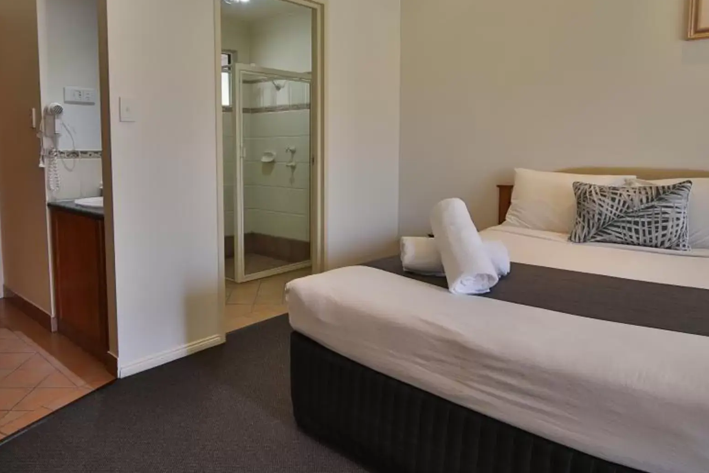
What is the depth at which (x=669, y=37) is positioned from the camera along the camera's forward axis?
270 cm

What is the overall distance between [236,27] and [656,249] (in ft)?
13.7

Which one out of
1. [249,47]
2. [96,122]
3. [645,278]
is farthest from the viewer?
[249,47]

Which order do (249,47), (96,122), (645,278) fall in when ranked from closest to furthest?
1. (645,278)
2. (96,122)
3. (249,47)

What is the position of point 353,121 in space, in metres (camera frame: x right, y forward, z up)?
(-0.03, 3.55, 0.88)

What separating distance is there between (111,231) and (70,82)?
1.32 meters

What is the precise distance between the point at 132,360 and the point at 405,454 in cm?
148

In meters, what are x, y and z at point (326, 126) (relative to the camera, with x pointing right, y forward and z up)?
(-0.21, 3.33, 0.80)

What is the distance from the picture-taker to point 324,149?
131 inches

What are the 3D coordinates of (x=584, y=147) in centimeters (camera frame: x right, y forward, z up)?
(140, 304, 57)

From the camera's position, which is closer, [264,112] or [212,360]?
[212,360]

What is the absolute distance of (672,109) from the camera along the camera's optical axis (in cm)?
275

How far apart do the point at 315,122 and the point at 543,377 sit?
8.03 ft

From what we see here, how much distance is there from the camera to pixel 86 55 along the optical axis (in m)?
2.93

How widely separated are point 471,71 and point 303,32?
175 cm

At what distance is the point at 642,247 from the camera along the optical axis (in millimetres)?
2445

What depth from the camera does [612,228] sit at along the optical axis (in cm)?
250

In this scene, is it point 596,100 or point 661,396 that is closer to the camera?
point 661,396

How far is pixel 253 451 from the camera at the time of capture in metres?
1.89

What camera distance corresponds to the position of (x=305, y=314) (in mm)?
1852

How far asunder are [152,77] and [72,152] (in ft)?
3.57

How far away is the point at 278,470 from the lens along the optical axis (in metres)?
1.79

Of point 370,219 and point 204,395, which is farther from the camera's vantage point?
point 370,219
